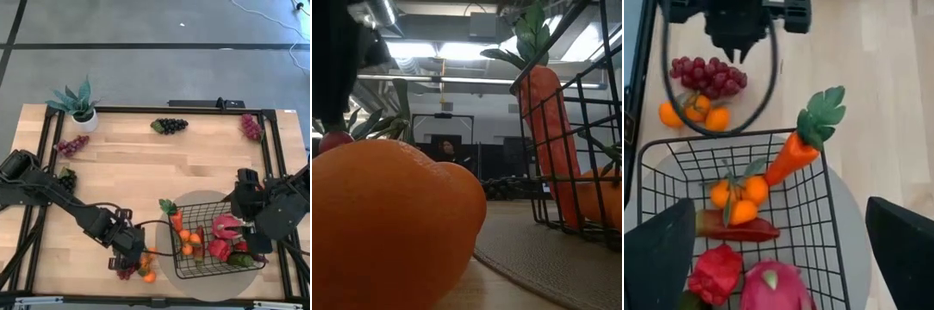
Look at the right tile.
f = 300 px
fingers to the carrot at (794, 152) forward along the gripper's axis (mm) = 235
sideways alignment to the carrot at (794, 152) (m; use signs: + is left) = -0.046
